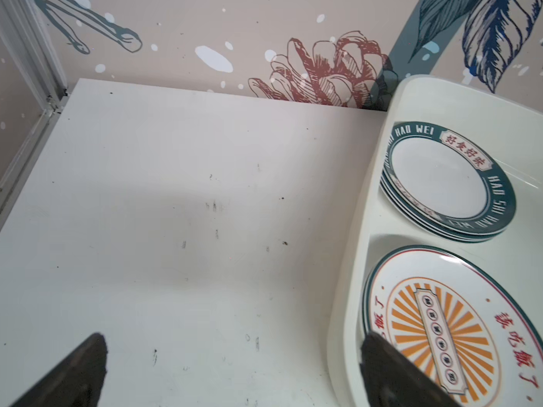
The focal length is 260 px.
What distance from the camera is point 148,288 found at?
0.840 feet

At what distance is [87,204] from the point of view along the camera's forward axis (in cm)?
28.3

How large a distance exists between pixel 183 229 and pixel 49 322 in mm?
152

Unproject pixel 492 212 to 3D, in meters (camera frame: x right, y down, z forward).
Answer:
(0.282, 0.011, 0.387)

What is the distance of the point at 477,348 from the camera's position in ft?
0.996

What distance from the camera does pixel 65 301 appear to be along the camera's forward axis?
0.230 m

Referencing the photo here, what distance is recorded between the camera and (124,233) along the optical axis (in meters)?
0.277

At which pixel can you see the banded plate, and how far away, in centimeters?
[440,179], 40.8 centimeters

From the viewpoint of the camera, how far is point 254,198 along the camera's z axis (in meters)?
0.345

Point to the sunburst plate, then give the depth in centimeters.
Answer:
(444, 331), 30.5 centimeters

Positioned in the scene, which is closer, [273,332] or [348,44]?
[273,332]

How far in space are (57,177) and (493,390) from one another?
1.696 feet

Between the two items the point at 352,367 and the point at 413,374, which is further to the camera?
the point at 352,367

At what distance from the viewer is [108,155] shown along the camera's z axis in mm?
324

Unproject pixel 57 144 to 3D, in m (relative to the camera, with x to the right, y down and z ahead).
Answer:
(-0.292, -0.074, 0.312)

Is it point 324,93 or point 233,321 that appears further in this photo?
point 324,93

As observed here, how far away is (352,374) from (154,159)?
0.310 meters

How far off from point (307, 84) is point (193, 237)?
1.065ft

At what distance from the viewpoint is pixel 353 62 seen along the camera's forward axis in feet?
1.467
